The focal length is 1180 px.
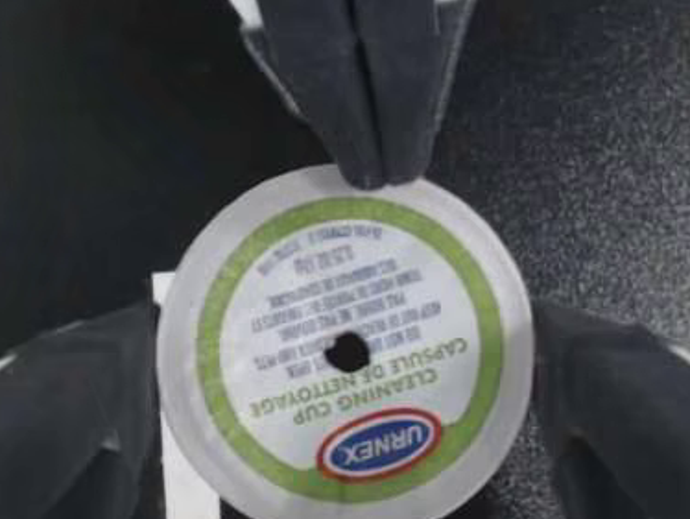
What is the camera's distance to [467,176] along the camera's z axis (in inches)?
7.82

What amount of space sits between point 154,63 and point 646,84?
3.29 inches

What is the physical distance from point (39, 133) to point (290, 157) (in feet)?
0.140

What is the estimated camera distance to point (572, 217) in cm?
19.8

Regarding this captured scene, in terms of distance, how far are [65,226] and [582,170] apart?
87 mm

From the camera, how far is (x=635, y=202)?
0.649 feet

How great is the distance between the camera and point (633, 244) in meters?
0.198

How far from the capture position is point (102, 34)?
0.201 meters

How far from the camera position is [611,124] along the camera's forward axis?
0.652 ft

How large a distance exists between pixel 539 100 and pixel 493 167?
14 mm

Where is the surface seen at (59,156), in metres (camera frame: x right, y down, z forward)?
(-0.048, -0.017, 0.200)

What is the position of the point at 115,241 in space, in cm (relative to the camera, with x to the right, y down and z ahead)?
(-3.9, -0.3, 19.8)

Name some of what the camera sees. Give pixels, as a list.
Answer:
- coffee capsule [345,353]

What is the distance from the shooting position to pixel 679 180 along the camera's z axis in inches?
7.80

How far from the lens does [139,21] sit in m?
0.201
